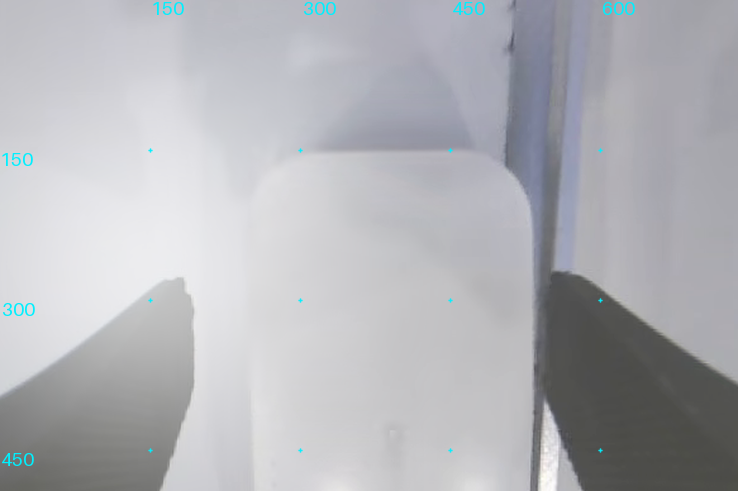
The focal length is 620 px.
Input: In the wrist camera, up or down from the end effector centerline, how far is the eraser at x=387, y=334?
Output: Down 0.016 m.
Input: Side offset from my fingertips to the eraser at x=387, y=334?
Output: Right 0.005 m.
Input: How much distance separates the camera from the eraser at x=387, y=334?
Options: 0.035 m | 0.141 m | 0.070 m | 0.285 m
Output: 0.141 m
